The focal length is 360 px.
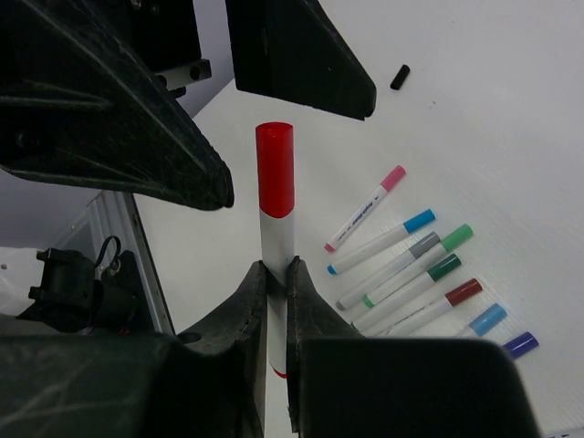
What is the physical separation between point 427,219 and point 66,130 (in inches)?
12.61

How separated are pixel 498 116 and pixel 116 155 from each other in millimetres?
378

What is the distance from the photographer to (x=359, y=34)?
0.509m

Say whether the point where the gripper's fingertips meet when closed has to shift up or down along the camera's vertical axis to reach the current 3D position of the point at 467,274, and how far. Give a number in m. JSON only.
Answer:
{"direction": "down", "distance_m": 0.028}

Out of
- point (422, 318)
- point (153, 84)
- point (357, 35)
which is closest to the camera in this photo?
point (153, 84)

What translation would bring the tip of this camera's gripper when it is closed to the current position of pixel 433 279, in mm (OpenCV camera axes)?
(134, 34, 181)

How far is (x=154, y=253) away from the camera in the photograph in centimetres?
55.1

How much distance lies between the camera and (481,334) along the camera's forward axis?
29.6 centimetres

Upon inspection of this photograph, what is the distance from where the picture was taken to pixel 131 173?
10.0cm

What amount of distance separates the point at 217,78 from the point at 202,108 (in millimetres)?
60

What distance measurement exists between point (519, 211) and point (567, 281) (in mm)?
69

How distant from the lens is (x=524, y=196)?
32.2 centimetres

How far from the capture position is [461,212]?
34.5cm

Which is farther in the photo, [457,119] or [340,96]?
[457,119]

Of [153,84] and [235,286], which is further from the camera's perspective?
[235,286]

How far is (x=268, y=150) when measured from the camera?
0.113 m

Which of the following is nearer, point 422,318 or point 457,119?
point 422,318

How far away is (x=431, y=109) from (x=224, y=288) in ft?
1.068

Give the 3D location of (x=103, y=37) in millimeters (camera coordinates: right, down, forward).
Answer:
(-45, -43, 84)

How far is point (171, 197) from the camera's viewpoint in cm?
9.6

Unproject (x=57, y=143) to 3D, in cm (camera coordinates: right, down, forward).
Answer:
(-7.4, -2.4, 11.1)

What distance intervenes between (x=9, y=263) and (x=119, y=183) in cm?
38.0

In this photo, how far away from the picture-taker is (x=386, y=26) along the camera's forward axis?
48.9 centimetres

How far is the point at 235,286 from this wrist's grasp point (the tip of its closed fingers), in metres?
0.311

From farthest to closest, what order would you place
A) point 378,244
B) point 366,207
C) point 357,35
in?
1. point 357,35
2. point 366,207
3. point 378,244

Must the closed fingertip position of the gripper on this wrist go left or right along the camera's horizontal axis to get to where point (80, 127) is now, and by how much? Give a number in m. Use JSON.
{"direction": "left", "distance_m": 0.055}

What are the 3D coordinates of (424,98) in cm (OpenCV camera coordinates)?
(15.2, -14.3, 41.4)
